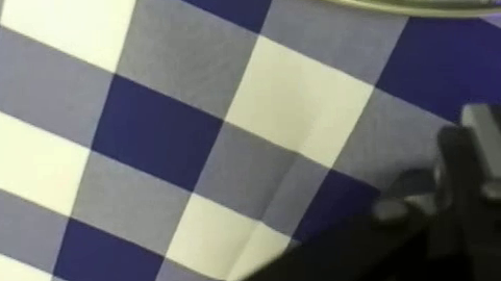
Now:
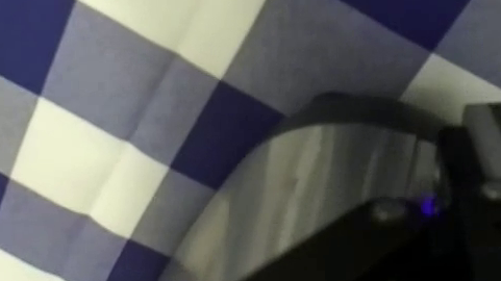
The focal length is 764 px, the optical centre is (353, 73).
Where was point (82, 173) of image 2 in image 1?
[222, 246]
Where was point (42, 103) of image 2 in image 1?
[193, 197]
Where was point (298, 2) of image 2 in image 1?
[386, 109]
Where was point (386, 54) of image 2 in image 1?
hidden
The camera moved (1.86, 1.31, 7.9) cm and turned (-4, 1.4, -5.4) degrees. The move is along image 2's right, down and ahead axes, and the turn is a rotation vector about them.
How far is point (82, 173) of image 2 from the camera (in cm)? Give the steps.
Same point in image 1: (222, 246)
Lens distortion: small
With the camera's turn undone = (222, 246) rotated by (4, -1.4, 5.4) degrees = (191, 178)
Shift in x = 191 - 82 = 109 px
Pixels from centre = 191 - 353 = -162 px
Depth = (focal length * move right - pixels from centre * move ahead) / shift = (764 * 1.86 - (-162) * 7.9) / 109 = (1421.04 - (-1279.8)) / 109 = 2700.84 / 109 = 24.8 cm
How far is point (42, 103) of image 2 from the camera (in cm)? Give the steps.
Same point in image 1: (193, 197)
Lens distortion: small
With the camera's turn undone = (193, 197) rotated by (4, -1.4, 5.4) degrees = (166, 127)
Shift in x = 166 - 42 = 124 px
Pixels from centre = 166 - 353 = -187 px
Depth = (focal length * move right - pixels from centre * move ahead) / shift = (764 * 1.86 - (-187) * 7.9) / 124 = (1421.04 - (-1477.3)) / 124 = 2898.34 / 124 = 23.4 cm
